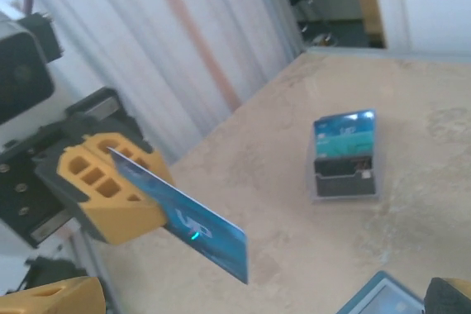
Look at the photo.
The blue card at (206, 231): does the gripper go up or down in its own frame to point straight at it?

You'd move down.

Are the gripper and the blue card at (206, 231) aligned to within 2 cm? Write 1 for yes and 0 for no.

0

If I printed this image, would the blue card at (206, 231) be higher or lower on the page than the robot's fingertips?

The blue card at (206, 231) is higher in the image.

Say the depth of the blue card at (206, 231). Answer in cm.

Depth: 15.4 cm.

